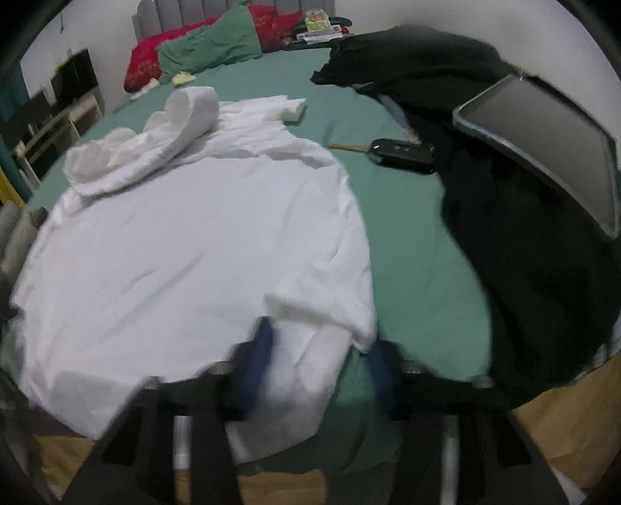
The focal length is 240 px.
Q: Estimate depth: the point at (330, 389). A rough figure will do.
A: approx. 11 centimeters
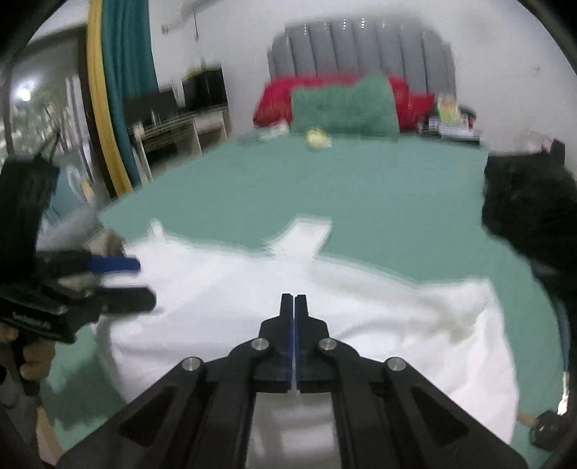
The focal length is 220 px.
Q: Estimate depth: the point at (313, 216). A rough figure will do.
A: approx. 35 centimeters
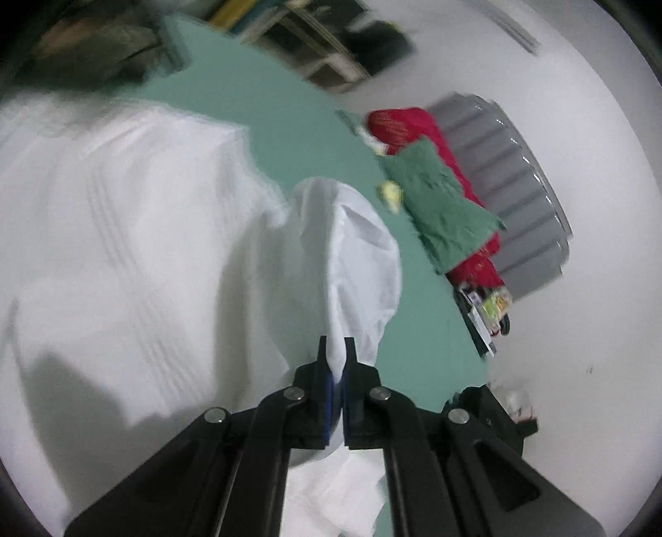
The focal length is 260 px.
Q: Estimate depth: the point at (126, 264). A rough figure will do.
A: approx. 11 centimeters
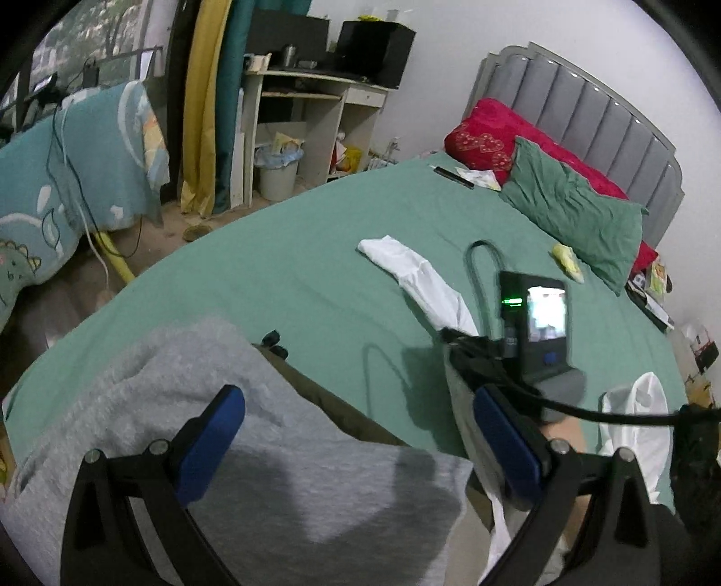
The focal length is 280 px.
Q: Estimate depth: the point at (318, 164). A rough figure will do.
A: approx. 137 centimeters
